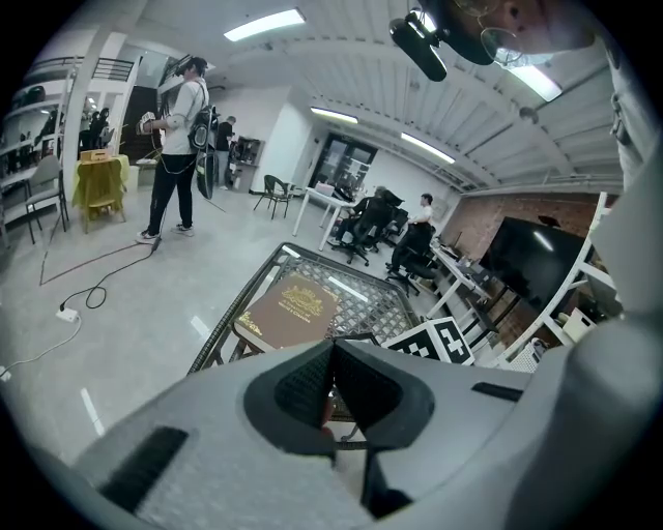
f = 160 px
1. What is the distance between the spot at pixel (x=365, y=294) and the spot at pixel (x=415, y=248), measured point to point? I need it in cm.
216 cm
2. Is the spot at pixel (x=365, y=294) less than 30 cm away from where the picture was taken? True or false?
False
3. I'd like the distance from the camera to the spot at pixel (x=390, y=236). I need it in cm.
477 cm
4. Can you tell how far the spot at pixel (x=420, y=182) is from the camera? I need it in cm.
391 cm
